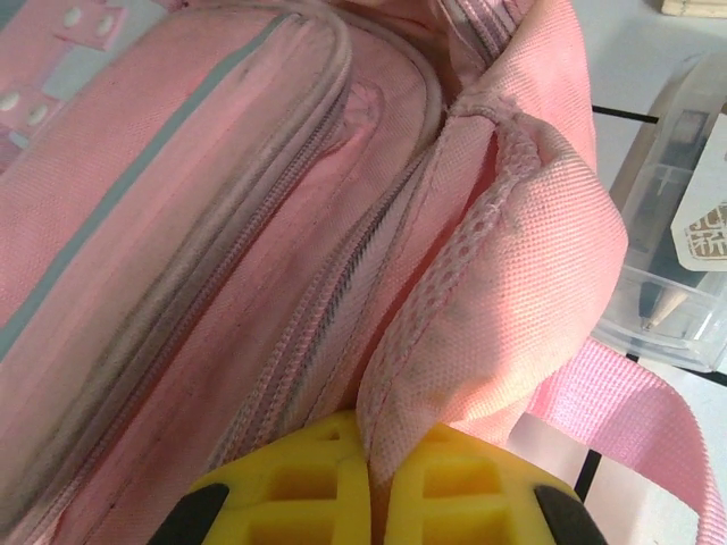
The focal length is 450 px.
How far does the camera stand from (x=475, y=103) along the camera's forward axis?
3.97 inches

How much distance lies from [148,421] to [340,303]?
6.3 centimetres

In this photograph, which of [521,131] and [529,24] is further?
[529,24]

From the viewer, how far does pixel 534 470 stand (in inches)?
2.73

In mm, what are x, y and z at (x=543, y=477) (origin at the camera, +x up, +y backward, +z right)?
(-31, -68, 28)

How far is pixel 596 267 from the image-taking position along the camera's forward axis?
0.086m

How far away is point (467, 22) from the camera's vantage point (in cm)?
12.7

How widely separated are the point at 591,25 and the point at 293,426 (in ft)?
0.799

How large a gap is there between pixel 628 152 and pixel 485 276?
15.3 centimetres

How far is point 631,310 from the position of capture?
159mm

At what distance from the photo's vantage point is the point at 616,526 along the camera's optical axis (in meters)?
0.135

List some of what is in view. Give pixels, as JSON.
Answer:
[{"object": "clear pencil case", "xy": [669, 250]}]

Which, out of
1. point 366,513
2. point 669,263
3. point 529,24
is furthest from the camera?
point 669,263

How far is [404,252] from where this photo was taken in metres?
0.088

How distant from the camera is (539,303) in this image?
78mm

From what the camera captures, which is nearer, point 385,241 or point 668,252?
point 385,241

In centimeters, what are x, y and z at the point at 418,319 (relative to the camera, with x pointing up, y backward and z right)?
(-0.8, -7.8, 1.0)

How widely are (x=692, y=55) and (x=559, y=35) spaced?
0.127 m
